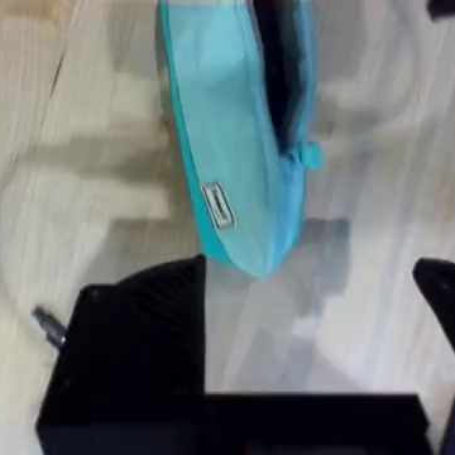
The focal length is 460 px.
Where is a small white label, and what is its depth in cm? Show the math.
Location: (220, 210)
Endpoints: (209, 183), (228, 227)
Size in pixels = √((228 - 209)² + (227 - 183)²) = 48 px
Real size ≈ 3.3 cm
Depth = focal length × real size / size in pixels = 460 × 3.3 / 48 = 31.6 cm
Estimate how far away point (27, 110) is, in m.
0.338
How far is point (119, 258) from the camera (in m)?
0.351
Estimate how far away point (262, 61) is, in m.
0.270
